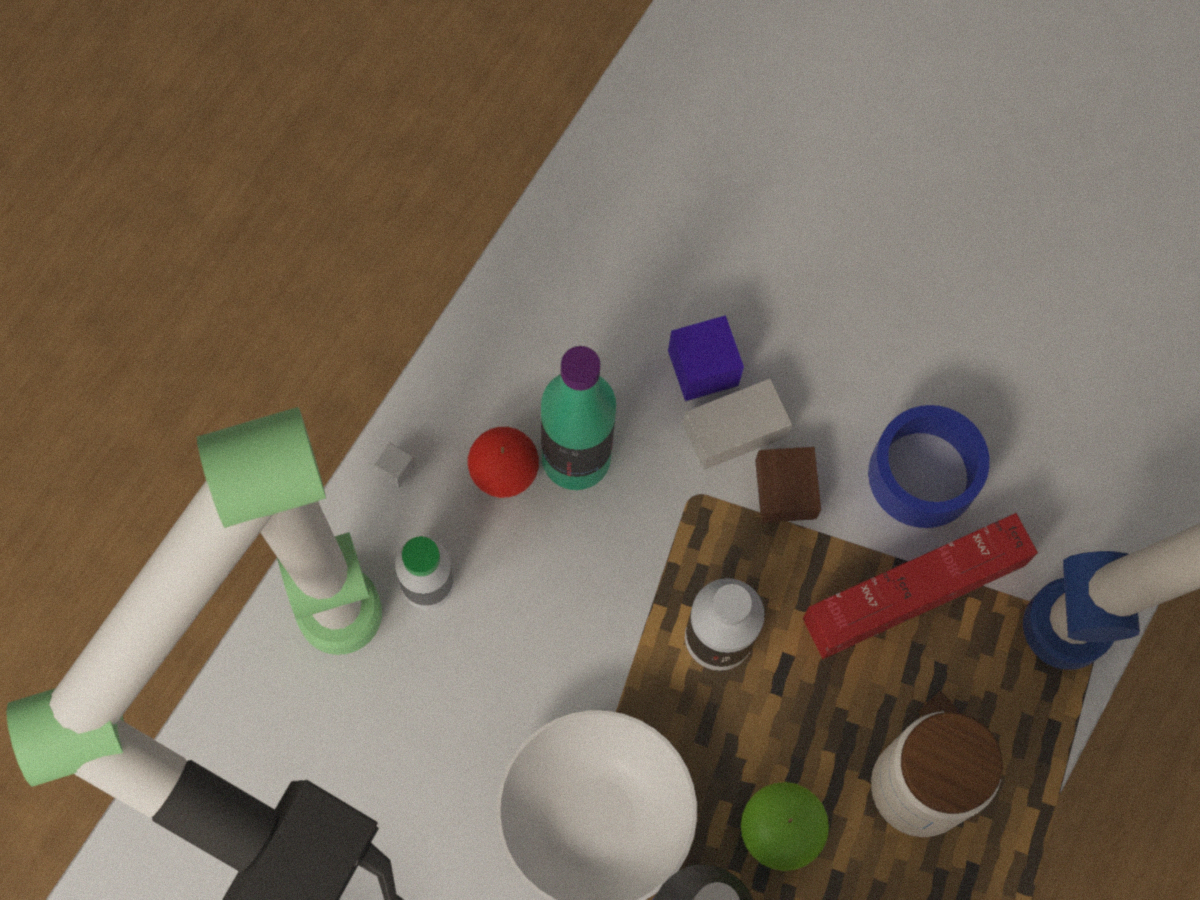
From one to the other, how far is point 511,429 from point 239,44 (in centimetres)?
128.6

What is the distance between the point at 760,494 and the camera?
1665 mm

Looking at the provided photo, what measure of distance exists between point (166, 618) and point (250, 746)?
0.509 m

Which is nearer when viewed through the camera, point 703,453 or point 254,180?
point 703,453

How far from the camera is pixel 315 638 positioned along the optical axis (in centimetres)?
159.7

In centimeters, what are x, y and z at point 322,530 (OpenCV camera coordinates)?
(-17.9, 5.2, 126.1)

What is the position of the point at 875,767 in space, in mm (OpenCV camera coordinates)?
(224, 258, 1594)

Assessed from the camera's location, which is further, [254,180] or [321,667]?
[254,180]

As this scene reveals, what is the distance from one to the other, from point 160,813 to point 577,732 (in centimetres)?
47.0

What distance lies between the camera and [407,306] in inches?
102.93

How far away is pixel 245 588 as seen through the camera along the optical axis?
2492mm

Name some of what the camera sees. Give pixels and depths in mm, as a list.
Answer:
- cube [705,358]: 1664 mm
- box [919,585]: 1611 mm

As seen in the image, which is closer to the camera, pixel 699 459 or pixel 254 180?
pixel 699 459

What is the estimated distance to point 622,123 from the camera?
178.4cm

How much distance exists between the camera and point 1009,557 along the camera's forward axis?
1620 millimetres

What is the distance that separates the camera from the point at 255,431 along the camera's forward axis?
1.070 meters

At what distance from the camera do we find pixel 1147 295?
5.727 ft

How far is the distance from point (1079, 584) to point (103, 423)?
145.4cm
